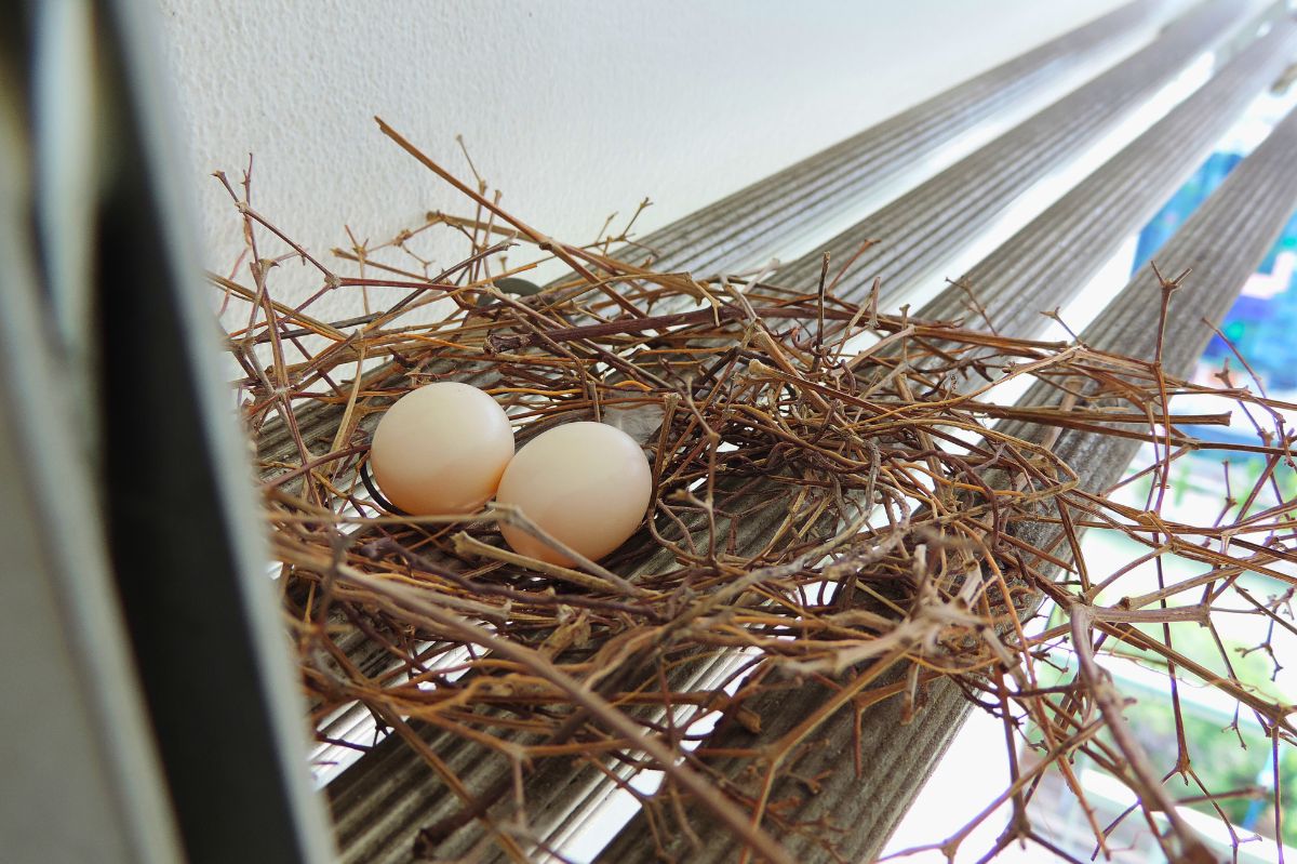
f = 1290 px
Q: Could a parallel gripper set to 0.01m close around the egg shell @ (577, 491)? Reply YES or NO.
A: NO.
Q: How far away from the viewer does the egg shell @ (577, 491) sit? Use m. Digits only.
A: 0.232
